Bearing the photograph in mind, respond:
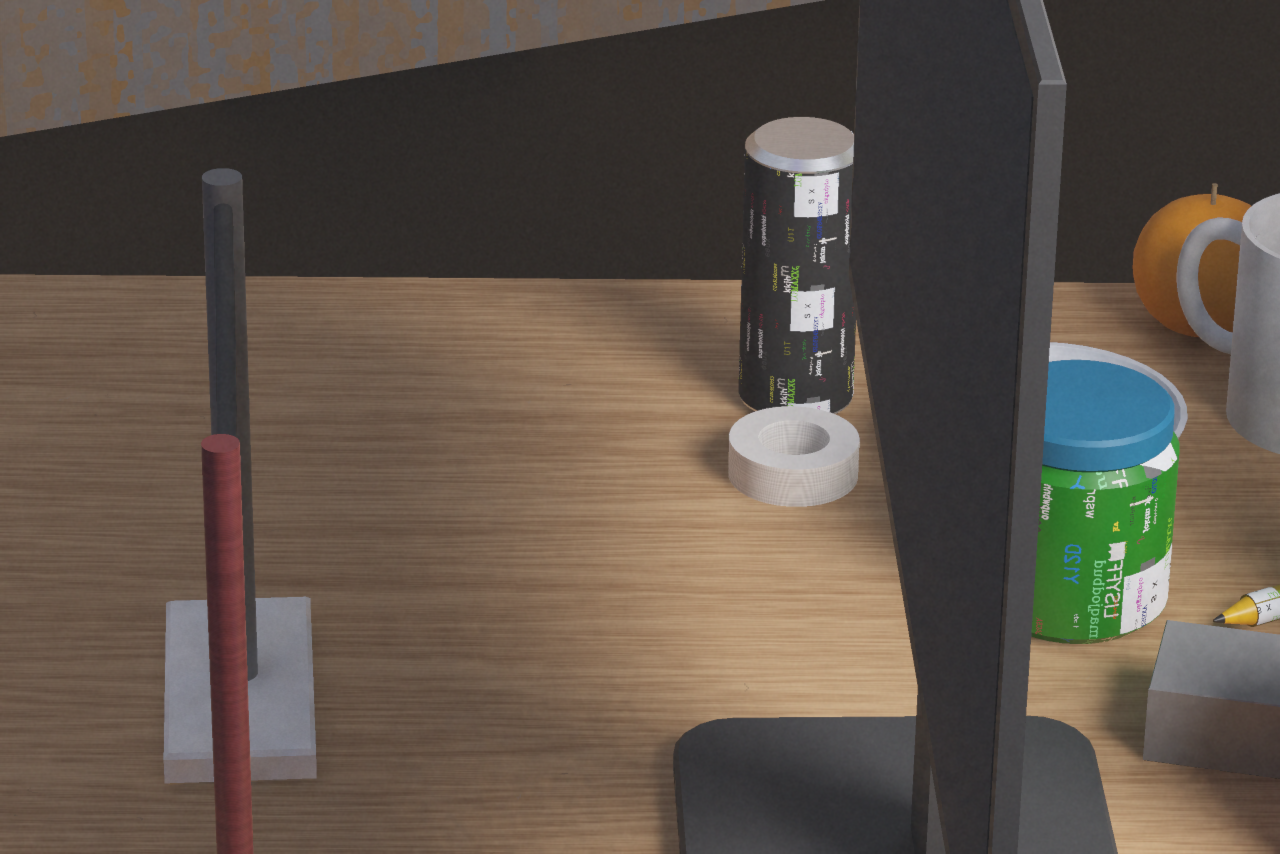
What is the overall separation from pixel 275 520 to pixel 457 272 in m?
2.113

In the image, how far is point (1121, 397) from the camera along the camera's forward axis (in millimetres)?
1903

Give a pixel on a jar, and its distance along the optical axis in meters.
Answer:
[1104,503], 1.879 meters

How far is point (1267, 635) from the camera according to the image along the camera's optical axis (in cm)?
186.0

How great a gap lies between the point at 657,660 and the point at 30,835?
0.281 metres

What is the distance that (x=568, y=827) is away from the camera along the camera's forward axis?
1.792 metres

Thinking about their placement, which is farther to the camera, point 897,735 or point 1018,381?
point 897,735

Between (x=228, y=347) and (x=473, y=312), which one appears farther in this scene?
(x=473, y=312)

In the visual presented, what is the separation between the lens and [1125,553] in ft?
6.214

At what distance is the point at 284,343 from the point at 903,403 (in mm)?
528

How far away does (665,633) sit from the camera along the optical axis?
1.921 m

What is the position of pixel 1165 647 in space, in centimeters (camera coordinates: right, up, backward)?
(21.4, -9.0, -185.0)

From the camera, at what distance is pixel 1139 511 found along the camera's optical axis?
188.7 cm

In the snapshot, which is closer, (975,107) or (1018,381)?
(1018,381)

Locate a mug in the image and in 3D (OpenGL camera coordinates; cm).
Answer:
(1250,317), at (27.6, 4.9, -205.1)

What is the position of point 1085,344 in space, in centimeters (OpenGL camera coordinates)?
(21.1, 3.9, -215.7)

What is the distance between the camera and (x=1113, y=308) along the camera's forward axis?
7.185 ft

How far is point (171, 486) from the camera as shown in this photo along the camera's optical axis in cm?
202.6

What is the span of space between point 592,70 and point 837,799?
9.027 feet
